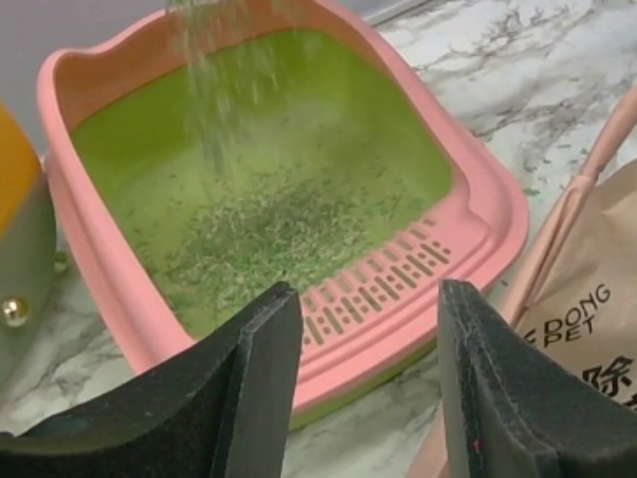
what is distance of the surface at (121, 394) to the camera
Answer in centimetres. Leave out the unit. 9.0
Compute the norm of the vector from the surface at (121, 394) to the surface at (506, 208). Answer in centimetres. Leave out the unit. 38.8
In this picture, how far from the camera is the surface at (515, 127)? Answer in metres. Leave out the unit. 0.619
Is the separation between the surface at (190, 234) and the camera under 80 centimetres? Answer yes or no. Yes
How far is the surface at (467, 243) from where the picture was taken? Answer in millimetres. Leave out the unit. 430
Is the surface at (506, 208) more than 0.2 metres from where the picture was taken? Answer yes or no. Yes
